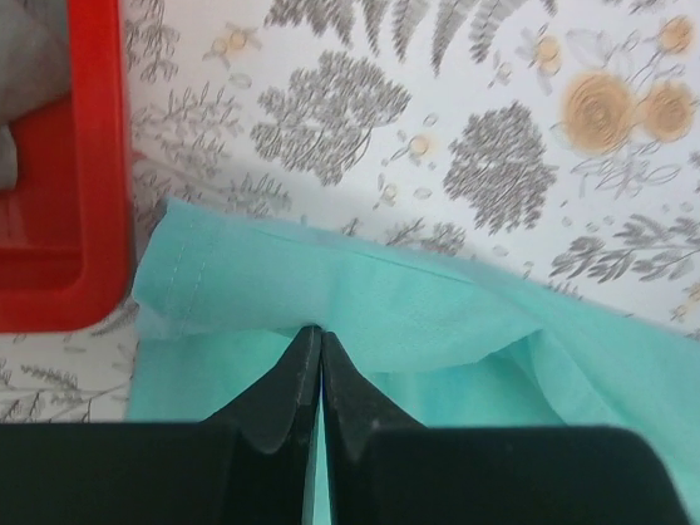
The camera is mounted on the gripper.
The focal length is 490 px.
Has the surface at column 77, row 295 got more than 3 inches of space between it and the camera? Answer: Yep
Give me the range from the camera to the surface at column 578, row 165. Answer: Looks like 10.2 inches.
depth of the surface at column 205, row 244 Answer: Roughly 7.6 inches from the viewpoint.
